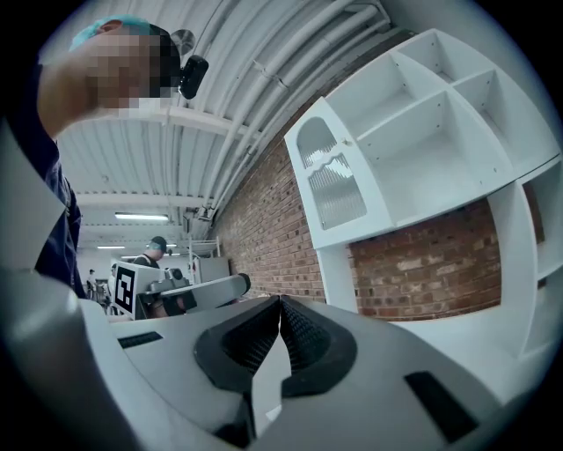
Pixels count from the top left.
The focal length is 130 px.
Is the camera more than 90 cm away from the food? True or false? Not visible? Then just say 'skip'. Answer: skip
